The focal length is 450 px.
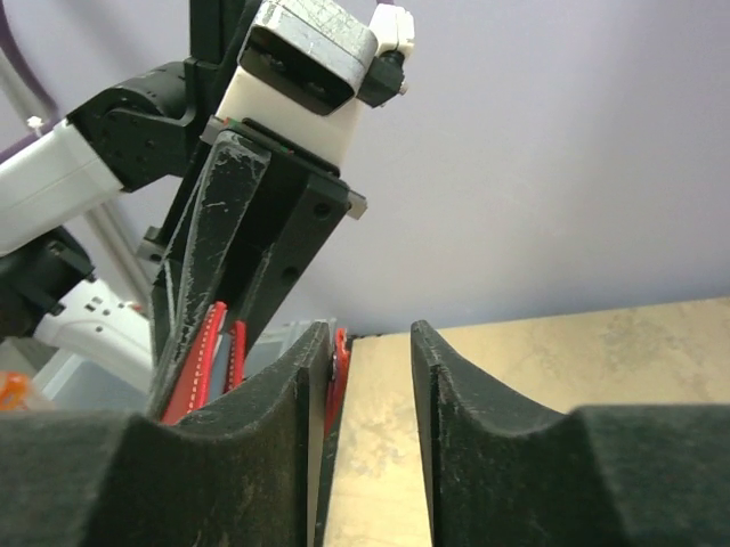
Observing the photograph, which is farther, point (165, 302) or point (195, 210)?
point (165, 302)

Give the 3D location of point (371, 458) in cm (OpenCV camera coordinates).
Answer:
(-0.2, 22.8, 56.8)

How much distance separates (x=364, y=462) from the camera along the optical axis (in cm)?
56.6

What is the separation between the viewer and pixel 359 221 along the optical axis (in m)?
0.677

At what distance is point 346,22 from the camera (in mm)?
157

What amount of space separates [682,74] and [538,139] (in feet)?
0.568

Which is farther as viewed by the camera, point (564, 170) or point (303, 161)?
point (564, 170)

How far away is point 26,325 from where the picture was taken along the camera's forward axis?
0.399m

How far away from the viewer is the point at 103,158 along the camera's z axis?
280 mm

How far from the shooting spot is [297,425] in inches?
3.22

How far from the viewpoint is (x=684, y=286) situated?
0.693 m

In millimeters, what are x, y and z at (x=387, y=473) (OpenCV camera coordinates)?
(18, 238, 547)

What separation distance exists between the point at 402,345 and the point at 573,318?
0.877 feet

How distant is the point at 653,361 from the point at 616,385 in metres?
0.067

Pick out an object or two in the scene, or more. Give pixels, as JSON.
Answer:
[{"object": "strap", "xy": [339, 381]}]

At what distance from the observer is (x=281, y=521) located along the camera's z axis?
7.4 centimetres

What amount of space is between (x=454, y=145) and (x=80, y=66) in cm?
49.9

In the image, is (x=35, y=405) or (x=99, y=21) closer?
(x=99, y=21)
